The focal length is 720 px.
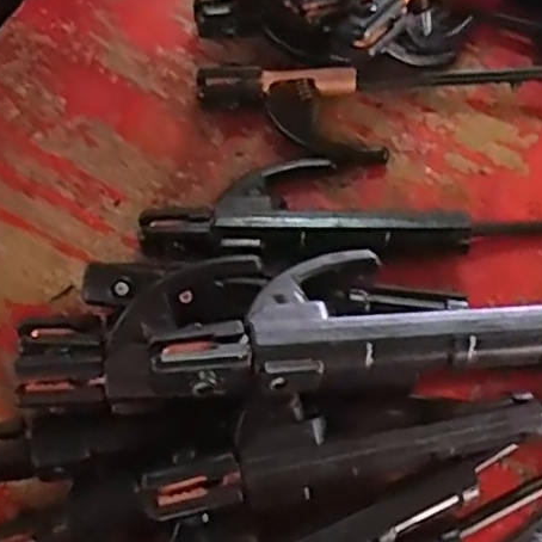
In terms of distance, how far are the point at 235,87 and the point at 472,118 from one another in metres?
0.162

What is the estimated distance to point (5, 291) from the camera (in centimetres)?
43.1

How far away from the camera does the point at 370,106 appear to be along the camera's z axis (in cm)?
48.1

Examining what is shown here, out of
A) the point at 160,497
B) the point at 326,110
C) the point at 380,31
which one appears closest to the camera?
the point at 160,497

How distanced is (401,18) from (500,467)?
0.884ft

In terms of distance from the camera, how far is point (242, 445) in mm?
329

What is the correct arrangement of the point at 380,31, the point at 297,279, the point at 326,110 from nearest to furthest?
the point at 297,279
the point at 380,31
the point at 326,110

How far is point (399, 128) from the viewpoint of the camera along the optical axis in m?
0.480

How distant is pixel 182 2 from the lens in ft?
1.636

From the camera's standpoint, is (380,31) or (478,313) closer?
(478,313)

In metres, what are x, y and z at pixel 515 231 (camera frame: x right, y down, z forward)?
(0.154, -0.025, 0.447)

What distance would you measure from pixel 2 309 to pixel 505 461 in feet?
1.001

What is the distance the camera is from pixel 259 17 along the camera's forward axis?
47.7 cm

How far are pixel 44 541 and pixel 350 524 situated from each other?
154 mm

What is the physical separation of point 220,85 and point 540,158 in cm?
21.9

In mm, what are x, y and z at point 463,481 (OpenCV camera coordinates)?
(98, 107, 361)

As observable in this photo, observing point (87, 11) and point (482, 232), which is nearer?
point (482, 232)

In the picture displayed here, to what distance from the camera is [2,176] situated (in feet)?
1.455

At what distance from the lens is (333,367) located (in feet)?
1.073

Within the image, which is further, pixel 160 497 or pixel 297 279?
pixel 297 279

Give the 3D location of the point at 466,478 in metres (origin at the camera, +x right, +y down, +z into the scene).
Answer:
(0.099, 0.105, 0.362)

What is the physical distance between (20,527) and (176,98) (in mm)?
276

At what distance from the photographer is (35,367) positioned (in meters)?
0.341
